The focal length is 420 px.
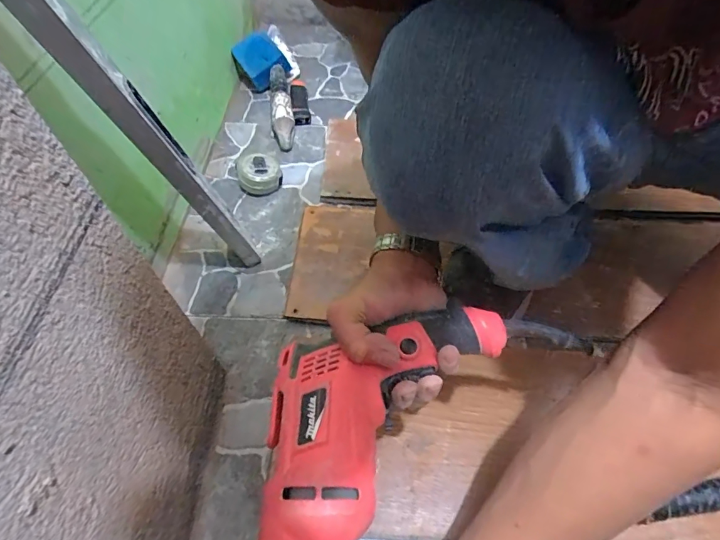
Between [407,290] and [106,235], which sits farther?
[407,290]

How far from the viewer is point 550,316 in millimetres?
539

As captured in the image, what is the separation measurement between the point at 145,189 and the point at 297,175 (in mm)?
242

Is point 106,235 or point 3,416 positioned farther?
point 106,235

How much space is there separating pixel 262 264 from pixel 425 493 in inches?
13.61

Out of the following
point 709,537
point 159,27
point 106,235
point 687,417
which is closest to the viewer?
point 687,417

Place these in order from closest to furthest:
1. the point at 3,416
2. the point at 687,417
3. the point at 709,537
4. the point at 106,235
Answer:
the point at 3,416
the point at 687,417
the point at 106,235
the point at 709,537

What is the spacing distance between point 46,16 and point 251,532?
0.440m

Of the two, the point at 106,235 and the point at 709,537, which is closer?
the point at 106,235

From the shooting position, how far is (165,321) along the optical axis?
353mm

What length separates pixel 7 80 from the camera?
0.677 ft

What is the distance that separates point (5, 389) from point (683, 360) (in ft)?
1.187

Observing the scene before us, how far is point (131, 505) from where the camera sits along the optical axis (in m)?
0.303

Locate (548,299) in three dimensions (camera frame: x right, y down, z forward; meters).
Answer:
(0.243, 0.038, 0.546)

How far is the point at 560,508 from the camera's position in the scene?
0.914 ft

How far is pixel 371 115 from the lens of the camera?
0.236m

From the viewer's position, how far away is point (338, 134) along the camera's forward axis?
2.407 ft

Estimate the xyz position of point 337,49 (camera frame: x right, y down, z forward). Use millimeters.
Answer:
(-49, -470, 904)

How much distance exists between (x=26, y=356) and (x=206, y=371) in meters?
0.228

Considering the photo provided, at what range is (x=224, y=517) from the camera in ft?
1.325

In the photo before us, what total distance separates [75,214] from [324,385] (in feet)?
0.628

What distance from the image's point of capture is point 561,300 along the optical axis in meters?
0.548

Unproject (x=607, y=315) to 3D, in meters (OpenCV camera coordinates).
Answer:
(0.320, 0.059, 0.547)
